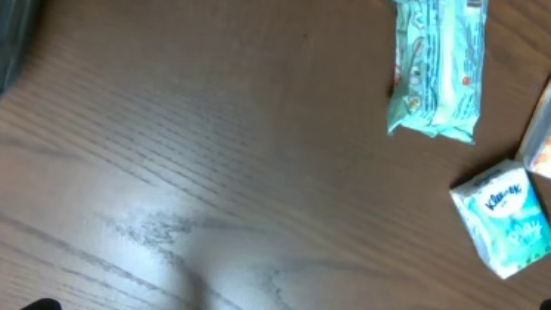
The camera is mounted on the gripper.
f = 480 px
How far is the surface at x=372, y=5 from where the picture was taken?
Options: 84 centimetres | 33 centimetres | 53 centimetres | 21 centimetres
=> 33 centimetres
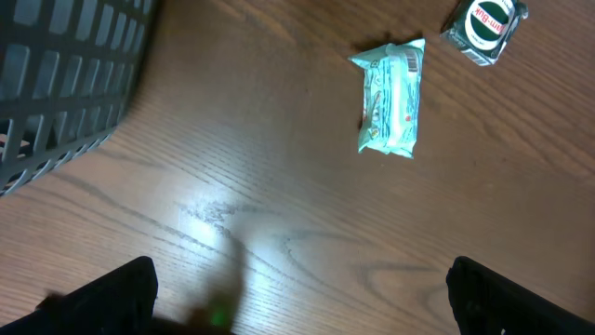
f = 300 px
How far is the surface at x=104, y=113 from where the picture was taken?
Options: 16 centimetres | 25 centimetres
=> 25 centimetres
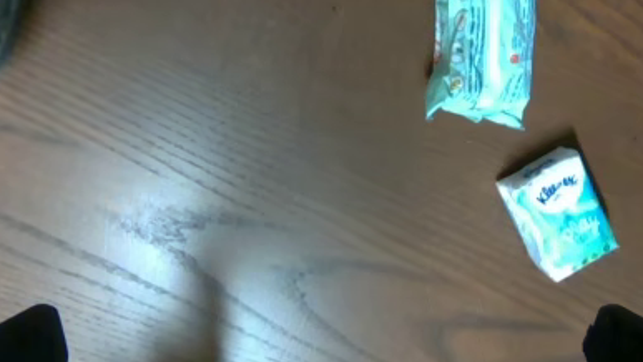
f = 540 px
How far is the surface at x=208, y=352 from where the picture was taken?
Options: 19 centimetres | 39 centimetres | 10 centimetres
=> 39 centimetres
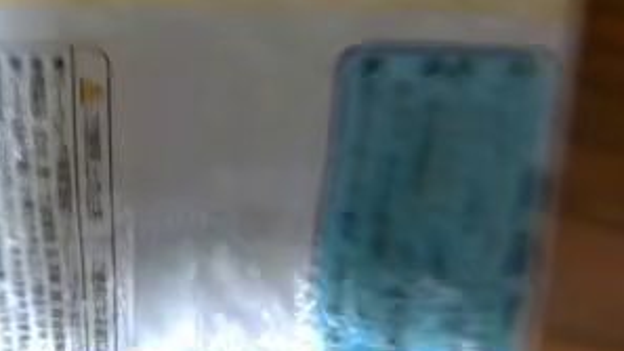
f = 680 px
How far is the surface at x=47, y=24 from where the picture was taken?
Options: 4 centimetres | 10 centimetres | 15 centimetres | 7 centimetres
=> 10 centimetres
